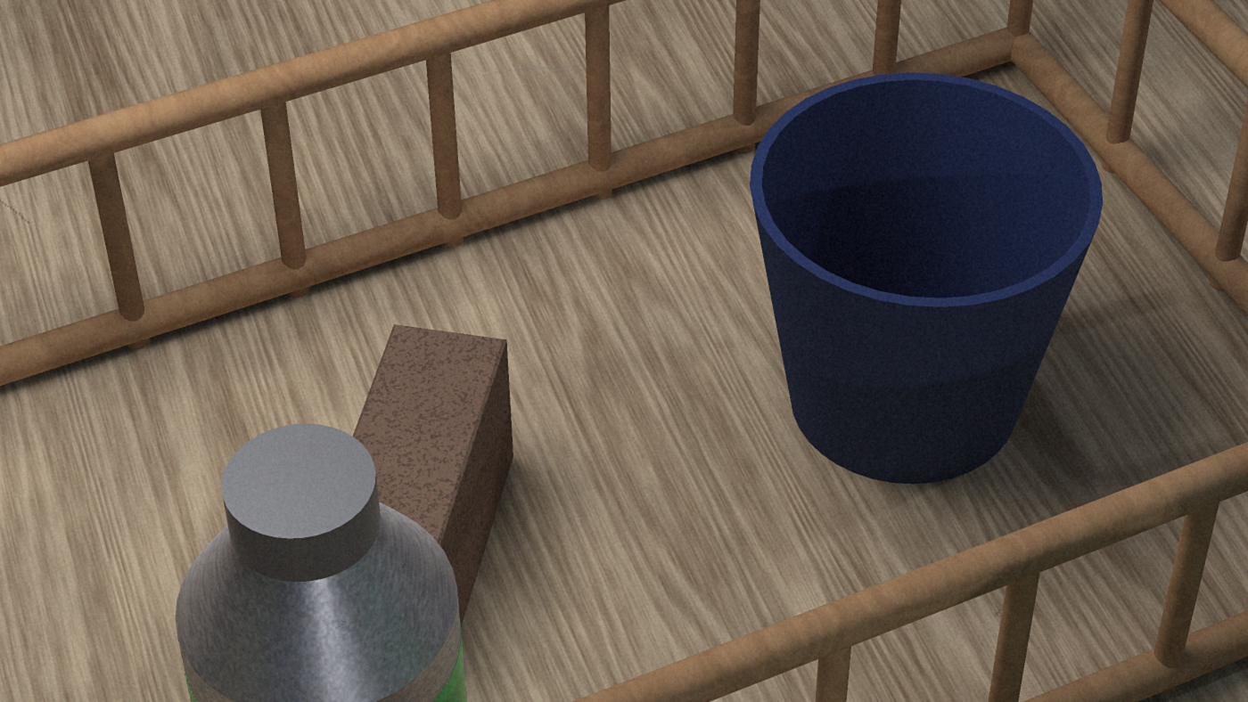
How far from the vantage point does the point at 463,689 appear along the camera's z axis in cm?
54.4

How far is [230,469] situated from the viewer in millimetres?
502

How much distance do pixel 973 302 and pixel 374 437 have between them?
0.479 feet

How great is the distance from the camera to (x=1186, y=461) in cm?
66.9

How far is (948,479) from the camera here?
665 mm

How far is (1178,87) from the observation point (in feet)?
2.544

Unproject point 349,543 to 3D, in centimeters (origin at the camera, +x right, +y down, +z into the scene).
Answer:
(-5.3, 3.7, 49.7)

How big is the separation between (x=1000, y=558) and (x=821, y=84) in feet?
0.869

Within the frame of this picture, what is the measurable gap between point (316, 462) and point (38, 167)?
17.7cm

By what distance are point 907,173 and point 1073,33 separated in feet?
0.476

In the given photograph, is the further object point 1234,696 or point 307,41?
point 307,41

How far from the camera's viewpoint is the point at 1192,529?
1.881ft

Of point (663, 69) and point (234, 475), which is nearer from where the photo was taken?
point (234, 475)

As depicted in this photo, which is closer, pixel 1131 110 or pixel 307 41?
pixel 1131 110

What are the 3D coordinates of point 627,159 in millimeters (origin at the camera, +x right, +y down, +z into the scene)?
(1, -55, 737)

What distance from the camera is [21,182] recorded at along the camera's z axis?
2.459 ft

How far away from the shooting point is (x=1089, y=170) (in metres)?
0.634
